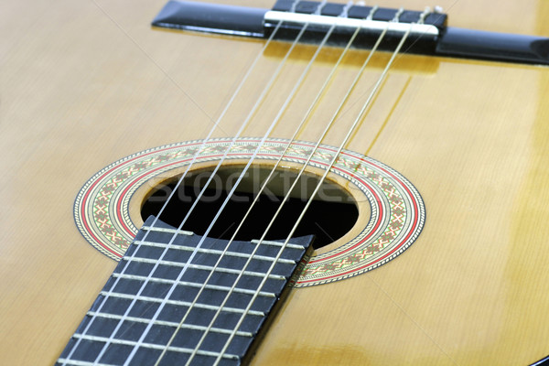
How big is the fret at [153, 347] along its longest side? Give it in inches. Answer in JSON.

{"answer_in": 2.2}

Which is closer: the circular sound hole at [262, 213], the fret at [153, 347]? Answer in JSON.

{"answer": "fret"}

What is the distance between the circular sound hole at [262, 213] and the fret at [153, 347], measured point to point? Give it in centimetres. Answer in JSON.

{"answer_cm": 12.6}

